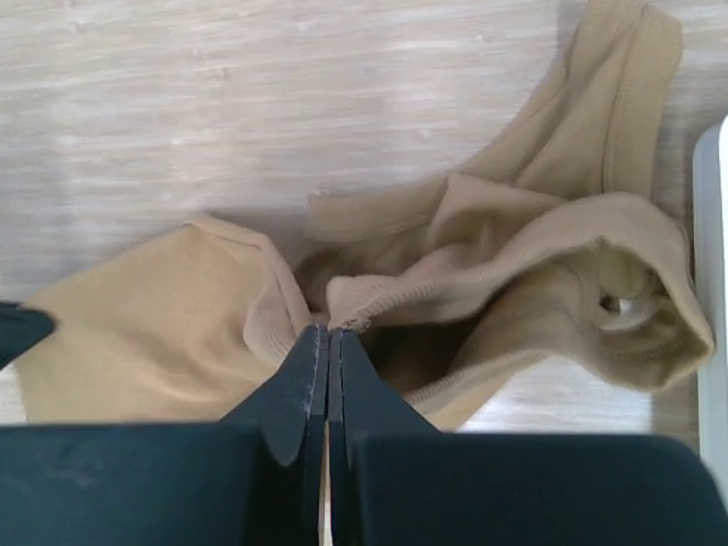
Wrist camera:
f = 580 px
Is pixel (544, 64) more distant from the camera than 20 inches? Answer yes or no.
no
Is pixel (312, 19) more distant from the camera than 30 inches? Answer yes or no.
no
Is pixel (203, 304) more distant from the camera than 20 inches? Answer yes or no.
no
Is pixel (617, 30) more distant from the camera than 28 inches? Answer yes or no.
no
